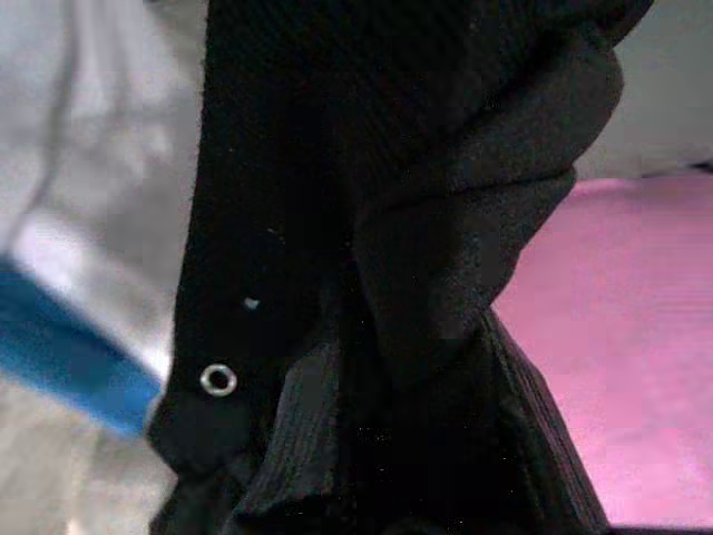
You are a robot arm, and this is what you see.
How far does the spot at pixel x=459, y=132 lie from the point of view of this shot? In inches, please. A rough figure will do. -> Around 2 inches.
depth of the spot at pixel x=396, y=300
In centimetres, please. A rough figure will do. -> Around 6 centimetres.
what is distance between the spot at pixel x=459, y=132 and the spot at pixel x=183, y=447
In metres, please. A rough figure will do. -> Around 0.12 metres.
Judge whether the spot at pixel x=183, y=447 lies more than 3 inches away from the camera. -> Yes.
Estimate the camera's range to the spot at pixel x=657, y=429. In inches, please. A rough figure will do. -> Around 12 inches.
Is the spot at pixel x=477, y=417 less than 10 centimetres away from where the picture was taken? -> Yes.
